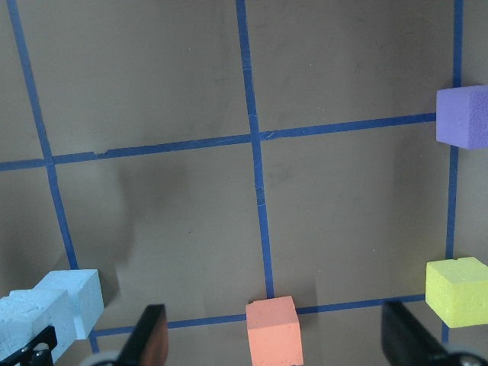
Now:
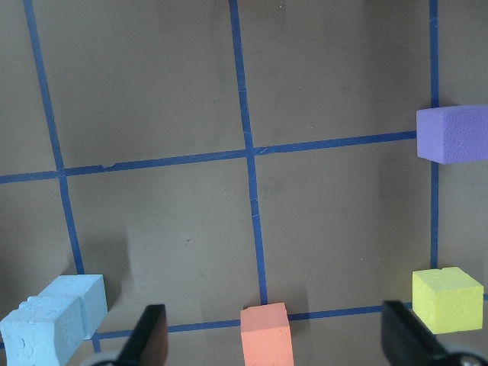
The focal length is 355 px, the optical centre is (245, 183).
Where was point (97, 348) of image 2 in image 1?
[96, 348]
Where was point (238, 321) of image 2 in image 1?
[243, 316]
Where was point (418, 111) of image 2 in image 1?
[438, 91]
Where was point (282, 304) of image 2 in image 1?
[289, 298]
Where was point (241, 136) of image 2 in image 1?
[246, 119]
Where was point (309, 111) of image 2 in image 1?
[321, 92]
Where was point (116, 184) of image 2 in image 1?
[109, 172]
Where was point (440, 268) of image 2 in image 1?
[456, 258]
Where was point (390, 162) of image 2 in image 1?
[406, 146]
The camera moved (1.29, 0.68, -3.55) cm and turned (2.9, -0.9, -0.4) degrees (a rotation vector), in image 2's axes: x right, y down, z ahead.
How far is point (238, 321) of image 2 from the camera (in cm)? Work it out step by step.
Same point in image 1: (243, 316)
Lens distortion: small
Corrected for the turn = (243, 316) rotated by (-2.9, 0.9, 0.4) degrees = (248, 337)
Disparity in y = 337 - 321 = 16 px
Pixels from centre = 337 - 183 = 154 px
Depth = (focal length * move down - pixels from centre * move ahead) / disparity = (355 * 0.68 - 154 * (-3.55)) / 16 = (241.4 - (-546.7)) / 16 = 788.1 / 16 = 49.3 cm
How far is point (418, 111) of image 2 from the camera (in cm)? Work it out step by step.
Same point in image 1: (438, 91)
Lens distortion: small
Corrected for the turn = (438, 91) rotated by (-2.9, 0.9, 0.4) degrees = (444, 111)
Disparity in x = 444 - 418 = 26 px
Pixels from centre = 444 - 245 = 199 px
Depth = (focal length * move right - pixels from centre * move ahead) / disparity = (355 * 1.29 - 199 * (-3.55)) / 26 = (457.95 - (-706.45)) / 26 = 1164.4 / 26 = 44.8 cm
